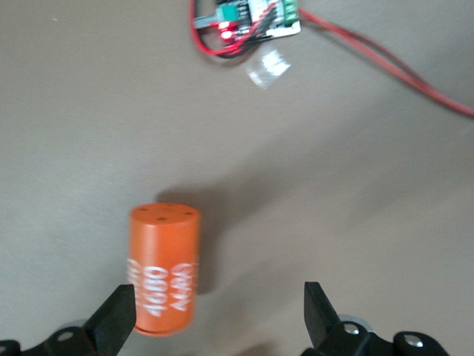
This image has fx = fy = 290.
From the camera's viewpoint, is the gripper to the left of the orange cylinder?
no
Picture-wise, does getting the orange cylinder to the small circuit board located at 234,18 require moving it down or up?
up
gripper goes 0.01 meters forward, fingertips past the small circuit board located at 234,18?
no
